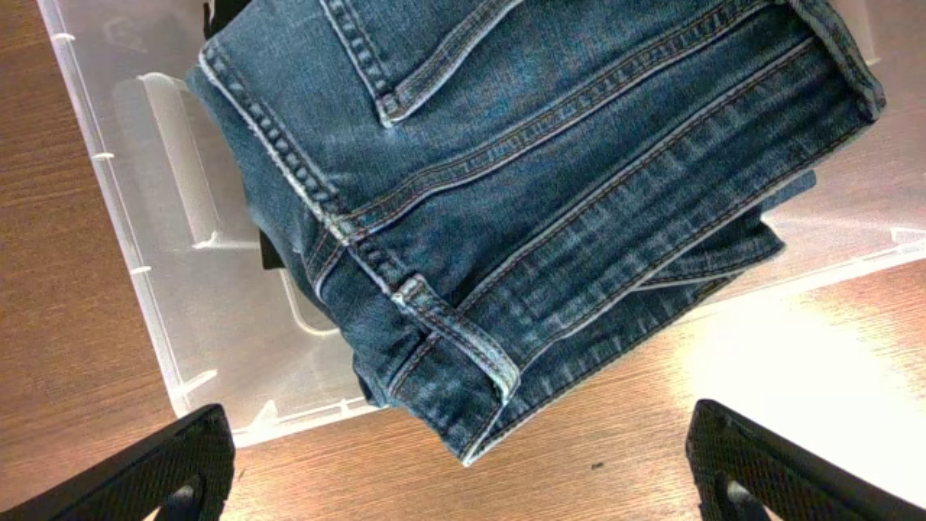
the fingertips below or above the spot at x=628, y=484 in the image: above
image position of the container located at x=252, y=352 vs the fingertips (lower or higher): higher
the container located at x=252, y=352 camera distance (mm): 264
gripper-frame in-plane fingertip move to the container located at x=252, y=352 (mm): left by 119, down by 90
